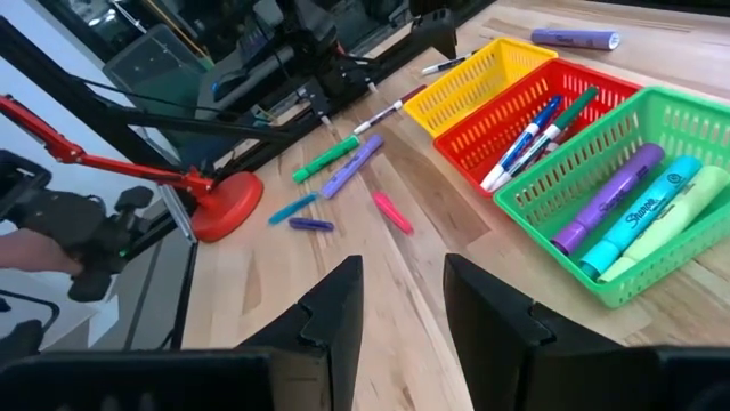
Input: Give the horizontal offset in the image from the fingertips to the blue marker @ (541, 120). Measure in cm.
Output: 16.2 cm right.
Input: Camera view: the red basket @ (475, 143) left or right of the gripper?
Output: Right.
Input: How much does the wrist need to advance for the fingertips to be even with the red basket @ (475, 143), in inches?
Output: Approximately 11.8 in.
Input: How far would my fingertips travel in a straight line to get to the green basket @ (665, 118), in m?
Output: Approximately 0.290 m.
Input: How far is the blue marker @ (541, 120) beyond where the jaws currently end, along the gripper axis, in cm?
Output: Approximately 28.5 cm.
